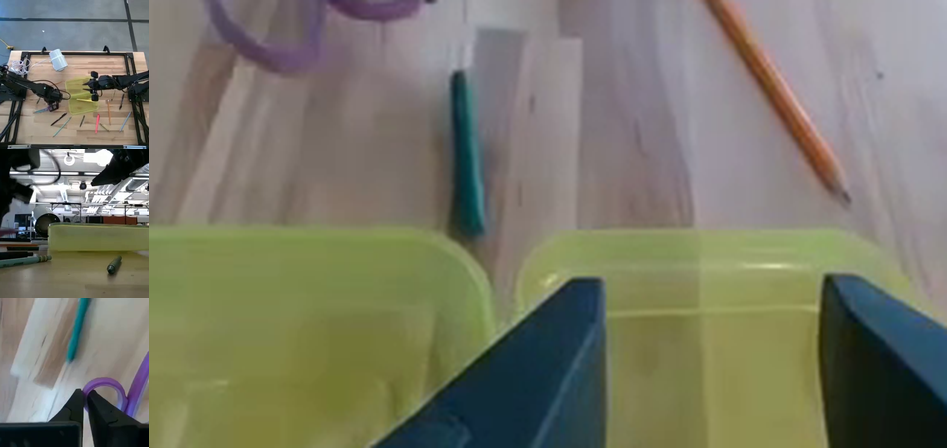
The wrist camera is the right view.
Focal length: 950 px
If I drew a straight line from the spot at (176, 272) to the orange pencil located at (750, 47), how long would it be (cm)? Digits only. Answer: 23.8
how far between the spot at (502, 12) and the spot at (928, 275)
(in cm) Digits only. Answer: 20.0
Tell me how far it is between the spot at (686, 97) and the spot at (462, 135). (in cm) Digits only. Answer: 9.4
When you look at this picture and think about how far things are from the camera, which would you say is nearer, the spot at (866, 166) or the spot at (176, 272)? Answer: spot at (176, 272)
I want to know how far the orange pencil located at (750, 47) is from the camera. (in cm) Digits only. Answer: 39.5
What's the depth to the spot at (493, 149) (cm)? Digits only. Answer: 35.3
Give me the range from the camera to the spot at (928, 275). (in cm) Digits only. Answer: 34.1
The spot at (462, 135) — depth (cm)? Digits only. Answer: 35.0
